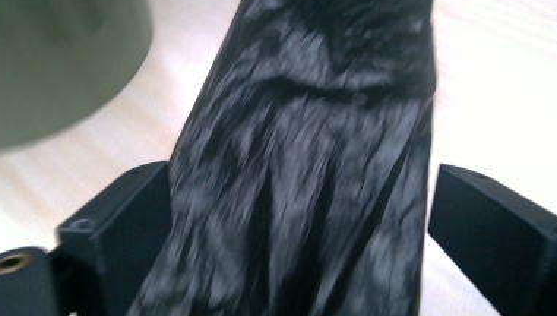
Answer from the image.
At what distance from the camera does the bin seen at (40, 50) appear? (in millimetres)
124 mm

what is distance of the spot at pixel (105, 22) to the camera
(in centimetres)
14.1 cm

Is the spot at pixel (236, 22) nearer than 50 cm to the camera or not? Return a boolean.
true

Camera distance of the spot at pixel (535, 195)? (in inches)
6.4 in

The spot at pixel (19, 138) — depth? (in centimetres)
14.8 cm

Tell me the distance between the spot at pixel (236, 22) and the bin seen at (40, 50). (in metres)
0.114 m

